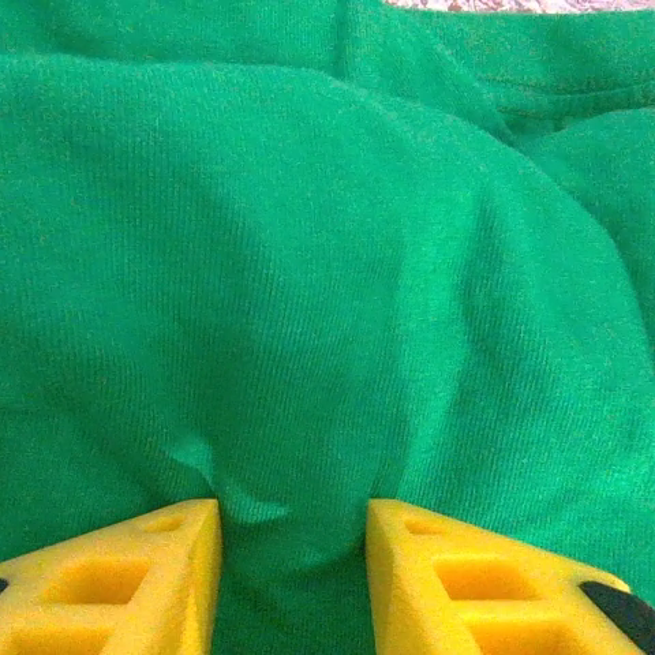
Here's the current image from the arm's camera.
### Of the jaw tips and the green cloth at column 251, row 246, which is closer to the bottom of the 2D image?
the jaw tips

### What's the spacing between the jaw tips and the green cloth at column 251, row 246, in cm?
5.0 cm

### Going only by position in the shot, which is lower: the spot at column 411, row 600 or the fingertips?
the spot at column 411, row 600

